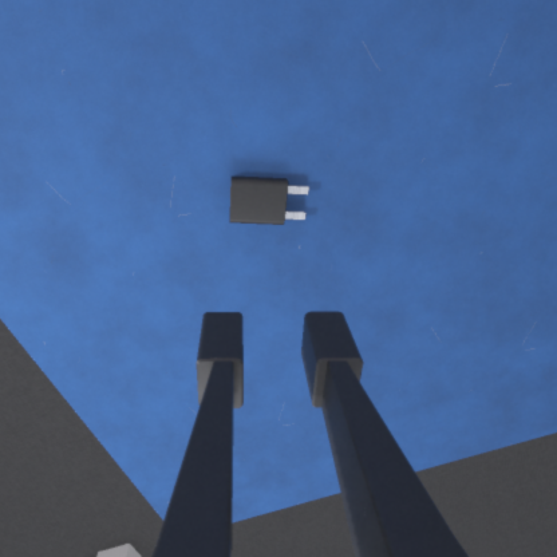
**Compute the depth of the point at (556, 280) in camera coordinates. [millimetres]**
413 millimetres

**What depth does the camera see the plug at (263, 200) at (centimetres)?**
33.4 centimetres

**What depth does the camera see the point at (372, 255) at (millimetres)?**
382 millimetres

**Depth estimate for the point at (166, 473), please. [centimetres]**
49.1 centimetres

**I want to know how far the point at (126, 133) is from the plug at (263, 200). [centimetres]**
12.1 centimetres

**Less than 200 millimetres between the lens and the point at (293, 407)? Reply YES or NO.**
NO

